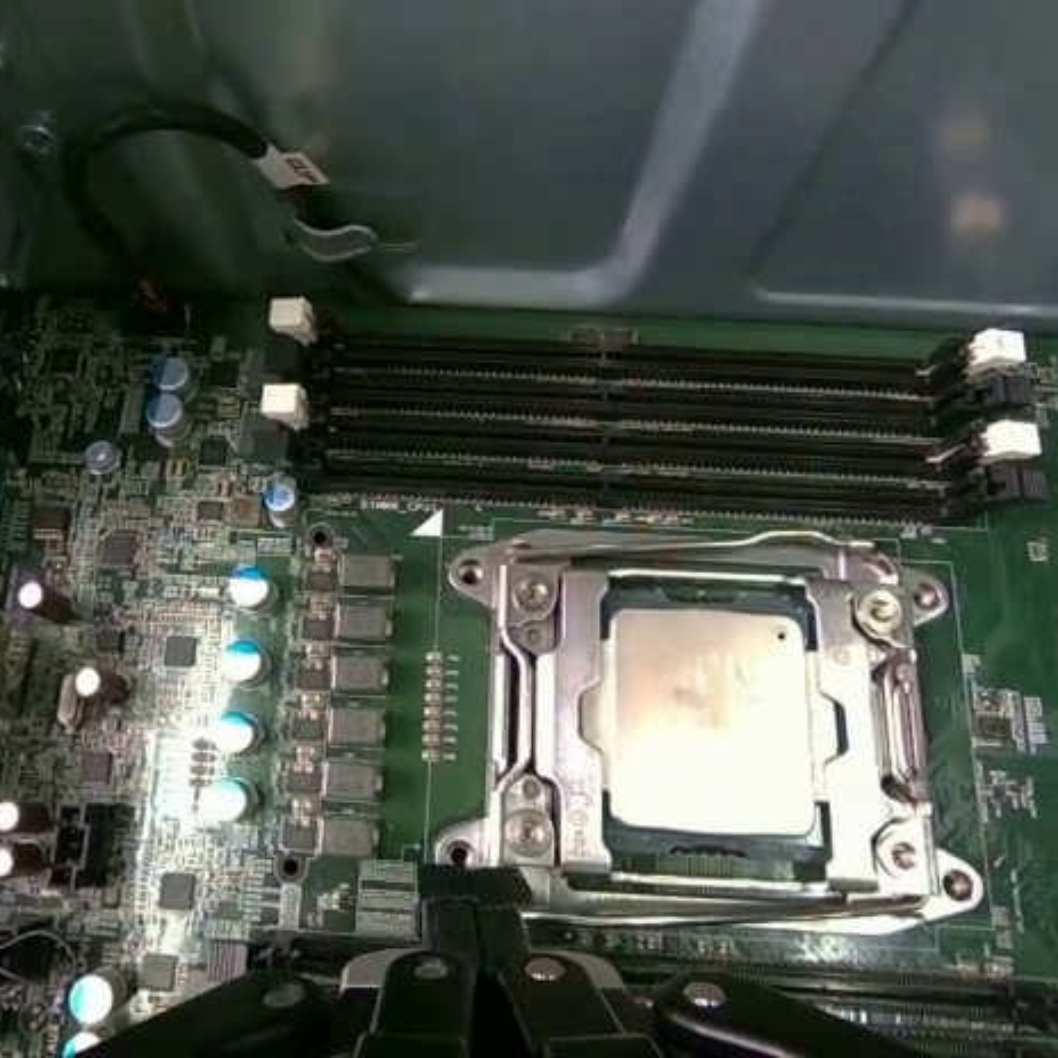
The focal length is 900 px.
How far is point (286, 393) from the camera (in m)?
0.18
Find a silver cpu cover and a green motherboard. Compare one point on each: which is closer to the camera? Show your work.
Silver cpu cover: at (705, 703), depth ≈ 17.3 cm
Green motherboard: at (147, 539), depth ≈ 19.3 cm
Compare the depths: 17.3 < 19.3
Closer to the camera: silver cpu cover
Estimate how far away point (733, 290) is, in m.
0.20
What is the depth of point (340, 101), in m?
0.16
